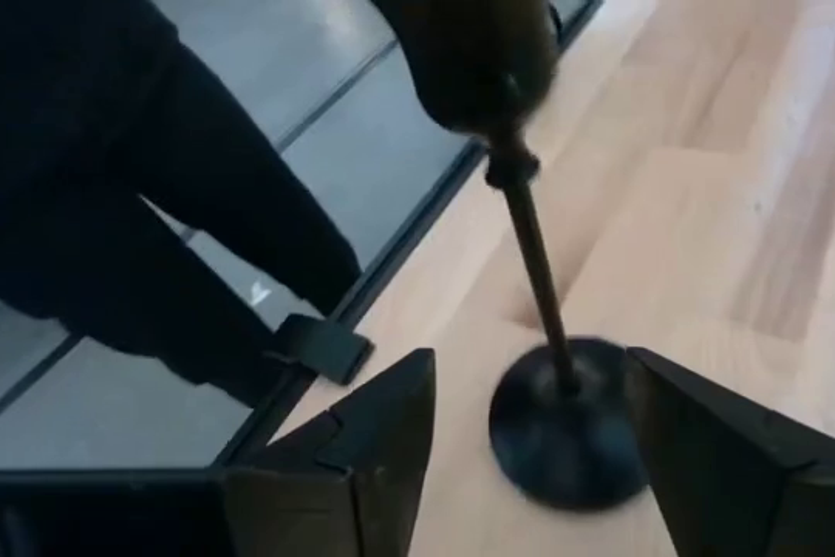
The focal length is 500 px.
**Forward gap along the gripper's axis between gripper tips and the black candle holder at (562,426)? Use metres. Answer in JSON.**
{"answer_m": 0.064}

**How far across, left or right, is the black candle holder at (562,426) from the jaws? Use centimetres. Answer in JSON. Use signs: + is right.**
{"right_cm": 2.0}

